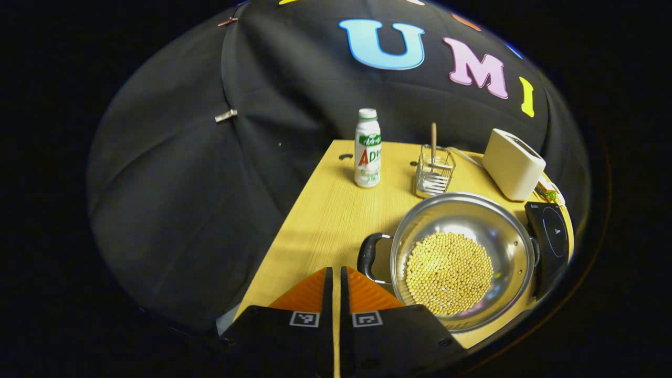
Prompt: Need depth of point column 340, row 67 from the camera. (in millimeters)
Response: Approximately 471mm

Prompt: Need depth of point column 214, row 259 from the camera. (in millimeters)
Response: Approximately 450mm

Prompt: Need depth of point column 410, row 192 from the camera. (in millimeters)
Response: Approximately 383mm

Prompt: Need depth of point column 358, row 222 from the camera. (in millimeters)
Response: Approximately 317mm

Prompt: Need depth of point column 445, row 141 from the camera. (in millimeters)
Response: Approximately 632mm

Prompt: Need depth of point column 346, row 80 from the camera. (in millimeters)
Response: Approximately 508mm

